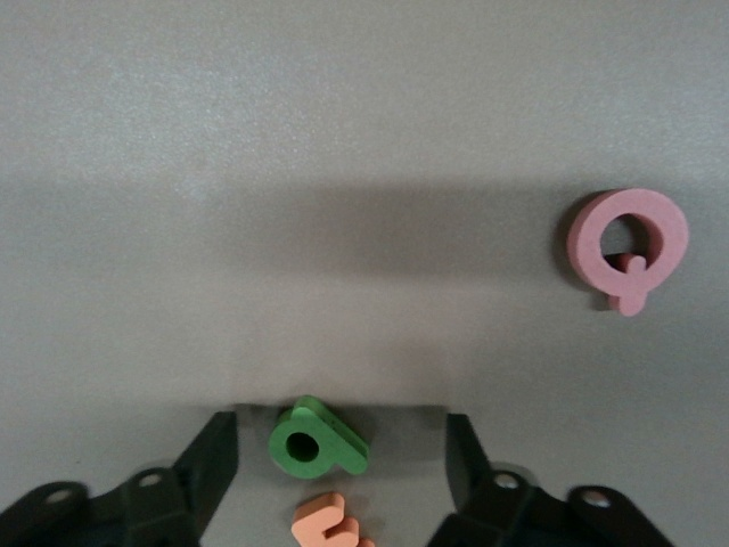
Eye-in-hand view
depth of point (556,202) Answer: Somewhere near 13.8 centimetres.
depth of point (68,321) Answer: Somewhere near 14.9 centimetres.
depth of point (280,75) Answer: Somewhere near 13.1 centimetres.
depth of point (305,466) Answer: Somewhere near 15.1 centimetres.
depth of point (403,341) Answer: Somewhere near 14.9 centimetres.
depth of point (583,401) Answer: Somewhere near 15.3 centimetres.
